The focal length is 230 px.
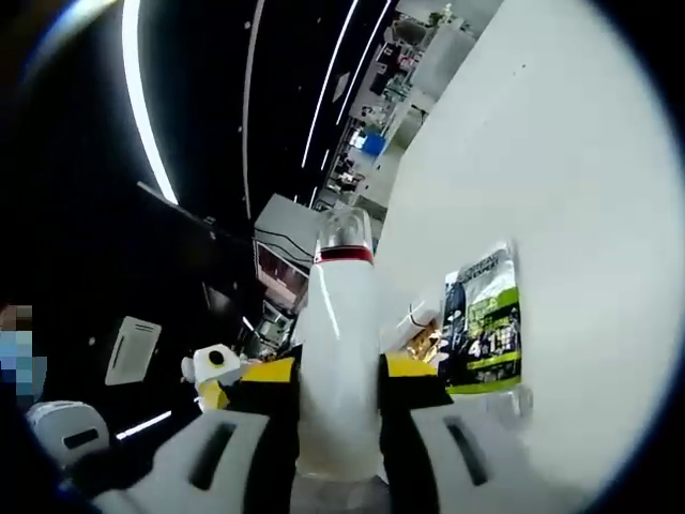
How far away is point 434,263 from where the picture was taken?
1.138ft

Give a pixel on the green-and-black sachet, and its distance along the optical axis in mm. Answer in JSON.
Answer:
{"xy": [484, 321], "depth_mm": 183}

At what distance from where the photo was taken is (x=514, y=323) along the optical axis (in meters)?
0.144

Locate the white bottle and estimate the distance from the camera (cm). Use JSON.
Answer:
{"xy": [340, 364], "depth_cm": 8.8}

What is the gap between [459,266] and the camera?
0.894 feet

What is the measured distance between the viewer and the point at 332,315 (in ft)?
0.327

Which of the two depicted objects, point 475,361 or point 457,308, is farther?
point 457,308

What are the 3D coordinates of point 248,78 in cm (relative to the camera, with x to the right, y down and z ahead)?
(-112.6, -219.7, 197.3)

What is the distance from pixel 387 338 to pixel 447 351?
0.131 metres

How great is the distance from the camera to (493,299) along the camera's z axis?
18.3 cm

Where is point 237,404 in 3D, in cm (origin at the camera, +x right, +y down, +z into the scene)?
(-3.7, 5.3, 6.2)

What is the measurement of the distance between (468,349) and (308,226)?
4.715 meters

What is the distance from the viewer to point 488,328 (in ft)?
0.570

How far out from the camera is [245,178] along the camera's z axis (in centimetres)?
353.5

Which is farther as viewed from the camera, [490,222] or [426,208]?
[426,208]

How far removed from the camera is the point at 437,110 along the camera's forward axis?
2.314ft

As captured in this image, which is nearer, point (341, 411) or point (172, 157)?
point (341, 411)

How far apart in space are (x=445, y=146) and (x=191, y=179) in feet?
9.677

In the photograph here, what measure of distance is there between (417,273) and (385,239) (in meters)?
0.328
